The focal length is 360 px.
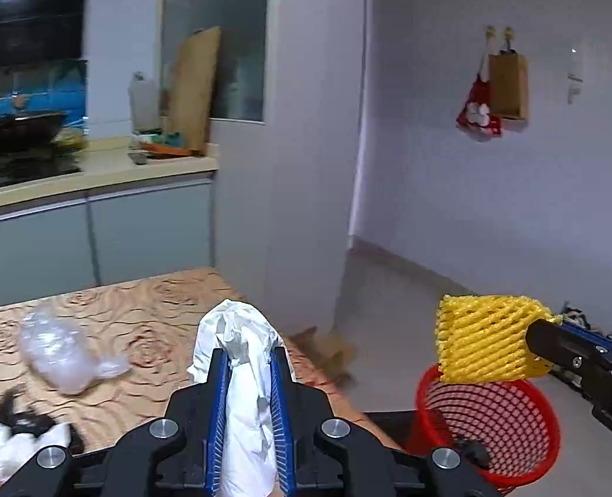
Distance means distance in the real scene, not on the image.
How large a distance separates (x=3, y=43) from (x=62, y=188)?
2.299ft

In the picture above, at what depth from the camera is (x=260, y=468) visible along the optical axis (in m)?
0.09

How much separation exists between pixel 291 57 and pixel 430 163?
144.7 cm

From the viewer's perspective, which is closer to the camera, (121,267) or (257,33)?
(257,33)

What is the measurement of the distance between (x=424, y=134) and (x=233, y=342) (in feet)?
6.97

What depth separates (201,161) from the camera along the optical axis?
3.258ft

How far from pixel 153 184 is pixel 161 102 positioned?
0.56 m

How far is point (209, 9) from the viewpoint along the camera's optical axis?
919mm

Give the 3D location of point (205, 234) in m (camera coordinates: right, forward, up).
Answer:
(-0.309, 1.087, 0.045)

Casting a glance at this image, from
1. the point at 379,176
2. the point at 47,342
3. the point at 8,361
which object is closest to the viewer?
the point at 47,342

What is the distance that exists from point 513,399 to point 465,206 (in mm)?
1660

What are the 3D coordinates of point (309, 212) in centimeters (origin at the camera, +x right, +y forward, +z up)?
(1.1, 97.6, 9.8)

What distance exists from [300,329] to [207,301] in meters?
0.68

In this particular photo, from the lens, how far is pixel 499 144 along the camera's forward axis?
5.424ft

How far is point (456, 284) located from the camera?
6.608 ft

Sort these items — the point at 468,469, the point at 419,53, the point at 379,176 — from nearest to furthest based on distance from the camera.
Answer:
the point at 468,469 → the point at 419,53 → the point at 379,176

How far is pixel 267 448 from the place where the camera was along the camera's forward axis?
0.309 feet

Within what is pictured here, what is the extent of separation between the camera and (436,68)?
1.80 meters

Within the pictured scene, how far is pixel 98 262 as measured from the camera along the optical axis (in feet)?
2.86

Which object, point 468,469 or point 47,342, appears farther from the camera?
point 47,342

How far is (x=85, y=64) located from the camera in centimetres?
107.2

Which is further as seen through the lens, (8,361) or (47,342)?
(8,361)

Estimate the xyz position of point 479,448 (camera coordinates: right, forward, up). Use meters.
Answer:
(0.256, 0.406, -0.267)
